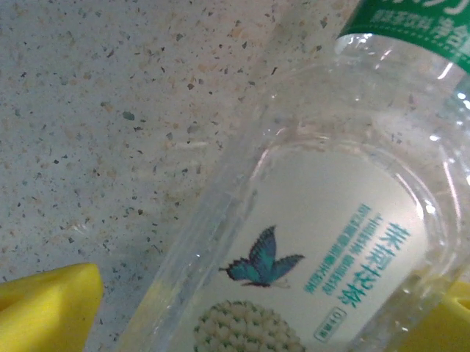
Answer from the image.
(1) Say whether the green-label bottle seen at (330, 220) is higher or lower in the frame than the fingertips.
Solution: higher
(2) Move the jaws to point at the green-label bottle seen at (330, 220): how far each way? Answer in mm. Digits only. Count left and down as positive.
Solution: -17, -41
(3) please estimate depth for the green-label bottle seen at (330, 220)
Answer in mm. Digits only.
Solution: 54
